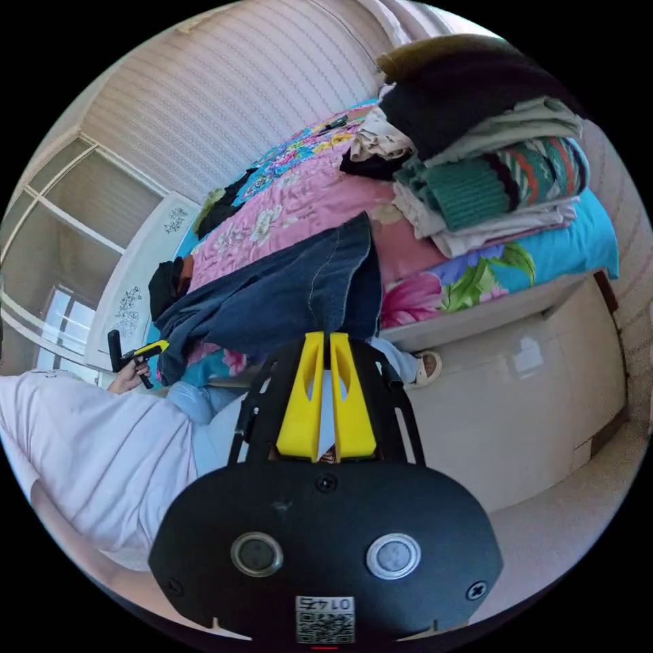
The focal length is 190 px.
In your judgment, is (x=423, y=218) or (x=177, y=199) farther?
(x=177, y=199)

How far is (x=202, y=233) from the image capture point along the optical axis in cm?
122.7

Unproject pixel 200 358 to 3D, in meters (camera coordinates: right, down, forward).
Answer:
(-0.477, 0.092, 0.629)

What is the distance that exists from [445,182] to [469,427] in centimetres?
86.5

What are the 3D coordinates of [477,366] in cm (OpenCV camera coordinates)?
(66.3, 14.5, 67.2)

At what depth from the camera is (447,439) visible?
645mm

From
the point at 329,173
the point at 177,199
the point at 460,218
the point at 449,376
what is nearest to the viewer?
the point at 460,218

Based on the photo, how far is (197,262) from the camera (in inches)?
38.34

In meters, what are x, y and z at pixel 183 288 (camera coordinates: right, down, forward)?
(-0.834, -0.263, 0.920)

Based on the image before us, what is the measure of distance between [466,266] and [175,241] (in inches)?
95.95

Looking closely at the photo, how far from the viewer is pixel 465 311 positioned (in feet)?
1.049

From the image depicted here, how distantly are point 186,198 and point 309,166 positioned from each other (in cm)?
215.0

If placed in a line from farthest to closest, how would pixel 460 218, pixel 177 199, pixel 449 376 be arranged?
pixel 177 199 > pixel 449 376 > pixel 460 218

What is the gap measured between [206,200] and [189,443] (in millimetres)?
2016

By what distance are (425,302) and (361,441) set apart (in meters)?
0.330

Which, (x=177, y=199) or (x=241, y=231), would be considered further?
(x=177, y=199)

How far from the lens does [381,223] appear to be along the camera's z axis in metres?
0.374

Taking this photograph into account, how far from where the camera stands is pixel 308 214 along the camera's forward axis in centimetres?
51.7

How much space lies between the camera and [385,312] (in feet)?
1.162

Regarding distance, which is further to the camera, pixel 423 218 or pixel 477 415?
pixel 477 415

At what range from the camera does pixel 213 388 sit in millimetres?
790

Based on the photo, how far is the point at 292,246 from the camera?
48.1cm

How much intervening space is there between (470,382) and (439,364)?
17.5cm
